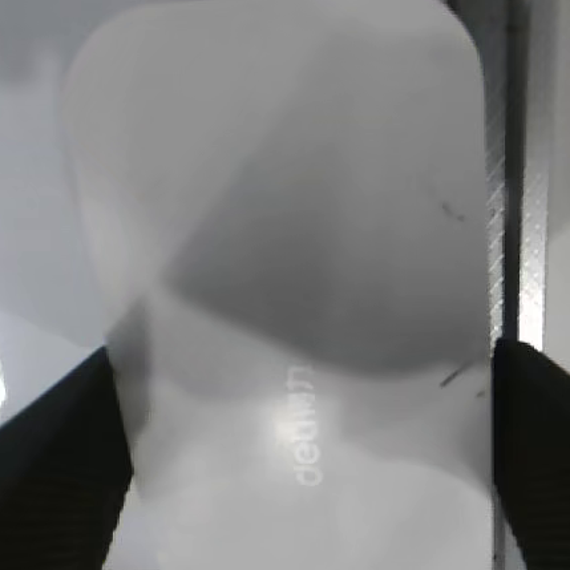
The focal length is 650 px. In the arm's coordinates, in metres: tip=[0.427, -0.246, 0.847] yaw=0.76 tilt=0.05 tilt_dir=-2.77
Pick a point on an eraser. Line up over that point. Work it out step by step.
Eraser: at (287, 287)
Spot straight below the gripper: (311, 384)
Offset right in the picture ≈ -0.004 m
Offset up in the picture ≈ 0.026 m
Picture right, in the arm's axes = (cos(yaw), sin(yaw)) = (cos(0.76), sin(0.76)) = (0.725, 0.689)
Picture up, in the arm's axes = (-sin(yaw), cos(yaw)) = (-0.689, 0.725)
Move = offset right * picture right + offset up * picture up = -0.004 * (0.725, 0.689) + 0.026 * (-0.689, 0.725) = (-0.021, 0.016) m
New position = tip + move = (0.427, -0.246) + (-0.021, 0.016) = (0.406, -0.230) m
Length of the move = sqrt((-0.021)^2 + 0.016^2) = 0.026 m
Already lined up (within 0.02 m)? 0.026 >= 0.02, so no
